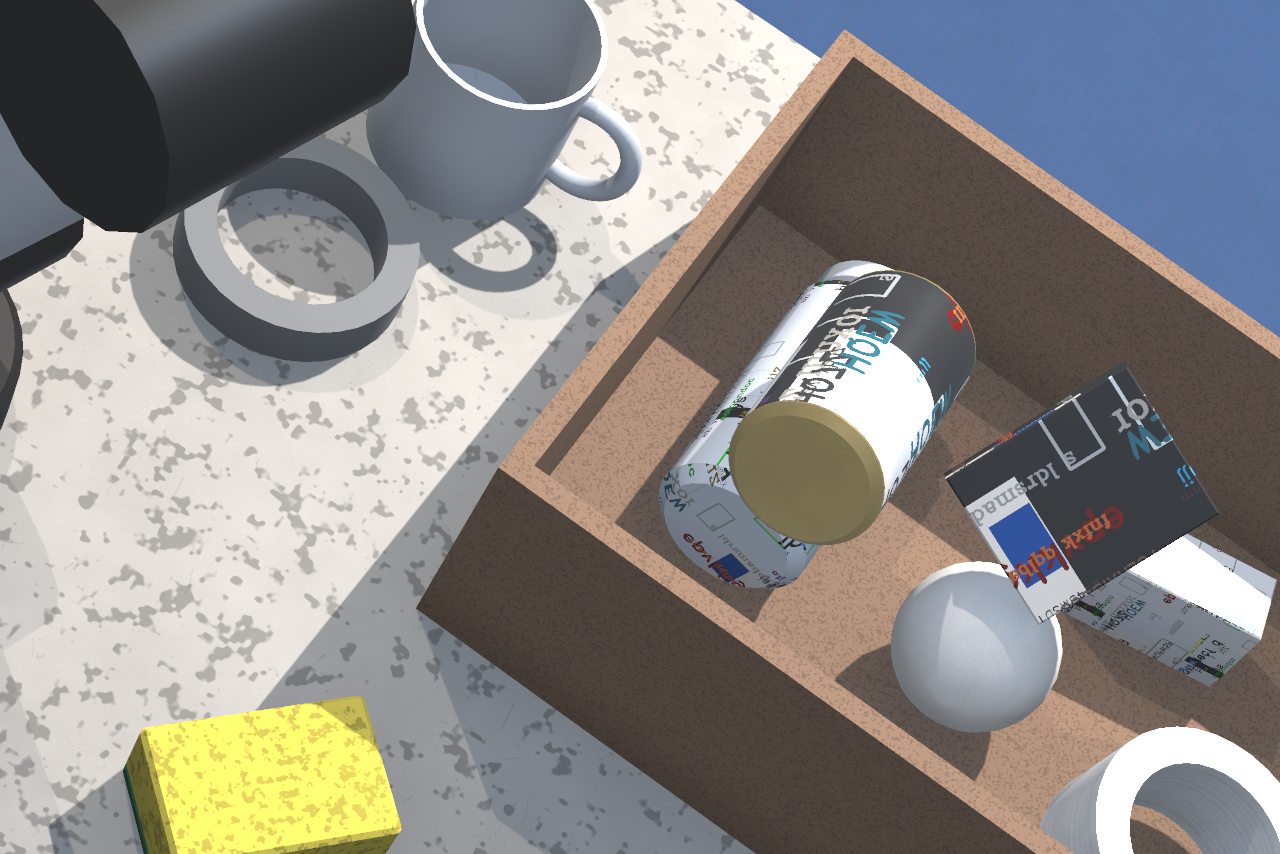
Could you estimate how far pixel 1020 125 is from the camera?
99.15 inches

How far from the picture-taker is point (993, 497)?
1300mm

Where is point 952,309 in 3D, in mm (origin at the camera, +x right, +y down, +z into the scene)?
(130, -49, 1316)

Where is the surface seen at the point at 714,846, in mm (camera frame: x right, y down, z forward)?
(31, 174, 1308)

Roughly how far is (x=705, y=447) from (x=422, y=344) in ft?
0.464

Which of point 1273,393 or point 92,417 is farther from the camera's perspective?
point 1273,393

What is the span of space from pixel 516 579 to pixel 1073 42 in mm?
1429

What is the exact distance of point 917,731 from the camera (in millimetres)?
1366

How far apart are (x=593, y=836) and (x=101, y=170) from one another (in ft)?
1.418

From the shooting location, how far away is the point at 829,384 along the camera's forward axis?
4.094ft

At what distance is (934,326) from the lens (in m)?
1.302

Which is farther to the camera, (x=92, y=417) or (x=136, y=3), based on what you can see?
(x=92, y=417)

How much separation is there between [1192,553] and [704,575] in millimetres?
220

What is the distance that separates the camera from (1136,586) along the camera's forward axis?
1392mm

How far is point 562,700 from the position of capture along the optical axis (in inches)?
51.55

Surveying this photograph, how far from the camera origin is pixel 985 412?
1469mm

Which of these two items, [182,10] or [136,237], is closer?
[182,10]

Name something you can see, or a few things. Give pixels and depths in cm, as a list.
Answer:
- mug (484,135): 137.8 cm
- box (1081,493): 129.7 cm
